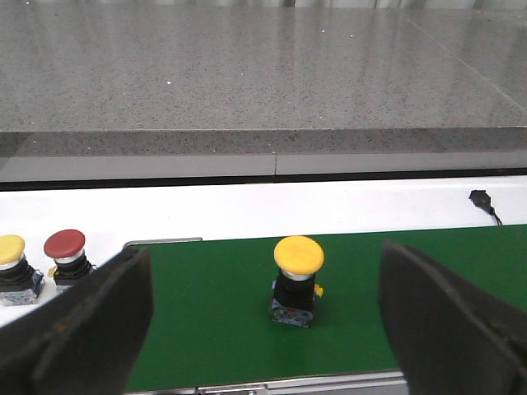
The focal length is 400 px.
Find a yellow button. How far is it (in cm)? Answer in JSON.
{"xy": [299, 255], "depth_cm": 31.5}
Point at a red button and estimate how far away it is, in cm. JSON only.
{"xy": [64, 243], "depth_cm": 40.2}
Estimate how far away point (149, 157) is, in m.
0.566
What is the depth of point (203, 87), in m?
0.640
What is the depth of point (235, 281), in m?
0.376
